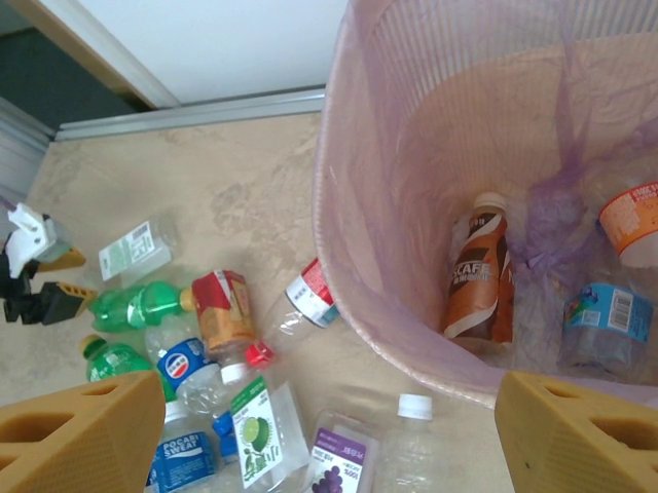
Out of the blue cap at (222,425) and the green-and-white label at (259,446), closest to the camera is the green-and-white label.
